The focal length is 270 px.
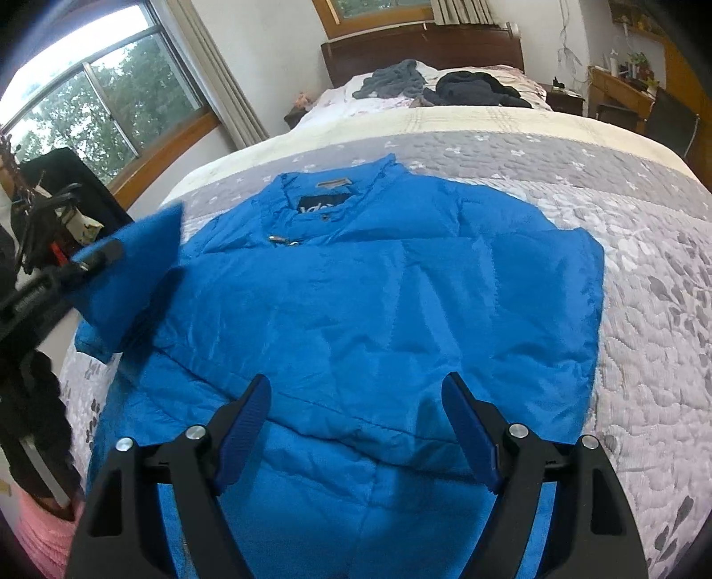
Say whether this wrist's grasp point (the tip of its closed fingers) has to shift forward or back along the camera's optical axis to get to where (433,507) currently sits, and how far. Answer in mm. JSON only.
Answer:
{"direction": "back", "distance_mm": 25}

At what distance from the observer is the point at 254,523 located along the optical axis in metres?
0.118

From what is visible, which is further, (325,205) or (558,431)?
(325,205)

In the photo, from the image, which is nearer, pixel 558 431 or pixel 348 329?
pixel 558 431

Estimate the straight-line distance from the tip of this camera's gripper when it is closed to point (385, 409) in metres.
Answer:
0.028

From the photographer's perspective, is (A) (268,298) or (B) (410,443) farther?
(A) (268,298)

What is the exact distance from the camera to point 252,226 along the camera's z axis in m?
0.313

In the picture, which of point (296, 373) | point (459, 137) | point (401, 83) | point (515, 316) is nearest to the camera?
point (515, 316)

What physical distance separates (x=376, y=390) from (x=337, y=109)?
204.3 centimetres

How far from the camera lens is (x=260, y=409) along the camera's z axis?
0.102 metres

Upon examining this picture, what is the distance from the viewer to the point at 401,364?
0.157m

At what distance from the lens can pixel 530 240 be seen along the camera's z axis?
0.162m

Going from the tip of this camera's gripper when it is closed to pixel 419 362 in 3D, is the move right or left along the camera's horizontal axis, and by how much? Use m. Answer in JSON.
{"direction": "right", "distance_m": 0.036}

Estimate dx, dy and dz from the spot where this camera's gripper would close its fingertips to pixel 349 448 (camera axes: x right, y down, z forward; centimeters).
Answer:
(-0.5, 4.4, 0.8)

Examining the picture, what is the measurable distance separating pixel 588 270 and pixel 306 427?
0.678ft

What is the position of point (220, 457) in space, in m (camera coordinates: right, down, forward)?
(-0.039, 0.044, 0.063)

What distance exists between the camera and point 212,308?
0.236 meters

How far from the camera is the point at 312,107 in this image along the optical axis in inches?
80.99

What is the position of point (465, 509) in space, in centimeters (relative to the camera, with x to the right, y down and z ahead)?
(5.3, 10.0, 9.8)

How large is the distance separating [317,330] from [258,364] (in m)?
0.051

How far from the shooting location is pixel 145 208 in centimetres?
126.8

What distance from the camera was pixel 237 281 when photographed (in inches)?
9.74

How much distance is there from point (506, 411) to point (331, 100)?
2.432m

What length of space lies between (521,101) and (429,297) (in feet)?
2.859

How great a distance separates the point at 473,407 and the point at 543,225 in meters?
0.166

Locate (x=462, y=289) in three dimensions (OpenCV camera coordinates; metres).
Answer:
(0.068, -0.010, 0.168)

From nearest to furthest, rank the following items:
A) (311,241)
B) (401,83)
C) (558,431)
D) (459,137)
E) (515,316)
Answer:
(558,431)
(515,316)
(311,241)
(459,137)
(401,83)
